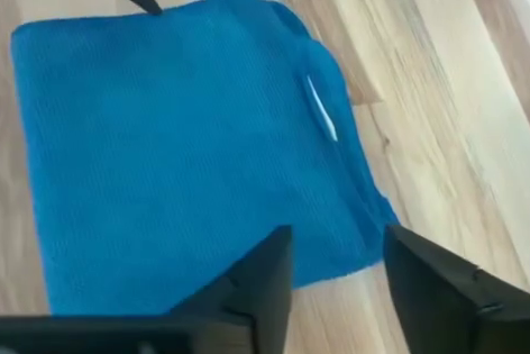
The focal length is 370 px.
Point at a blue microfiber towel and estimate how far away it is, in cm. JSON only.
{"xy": [193, 152], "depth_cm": 16.6}
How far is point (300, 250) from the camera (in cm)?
15.8
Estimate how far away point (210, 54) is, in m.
0.18
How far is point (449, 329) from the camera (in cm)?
6.8
